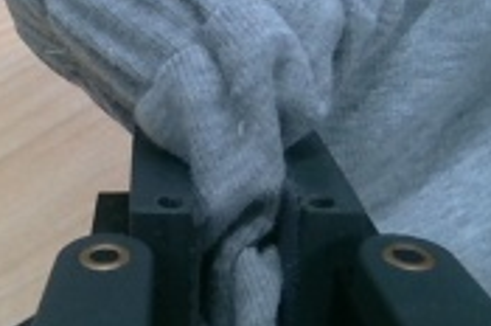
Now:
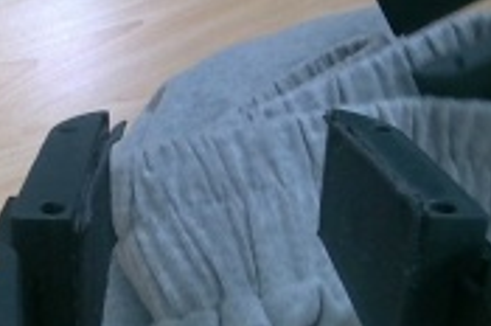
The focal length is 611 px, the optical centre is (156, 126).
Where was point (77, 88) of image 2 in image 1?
hidden
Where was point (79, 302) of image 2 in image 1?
on the gripper
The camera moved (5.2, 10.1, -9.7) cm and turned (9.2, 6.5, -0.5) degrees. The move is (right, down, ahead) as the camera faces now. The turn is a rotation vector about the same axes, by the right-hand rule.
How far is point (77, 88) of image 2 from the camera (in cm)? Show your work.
Match in image 1: hidden, so can't triangulate
Estimated depth ≈ 30.7 cm
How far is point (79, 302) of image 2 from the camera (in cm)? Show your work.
Match in image 1: it moves with the camera, so can't triangulate
Estimated depth ≈ 7.0 cm
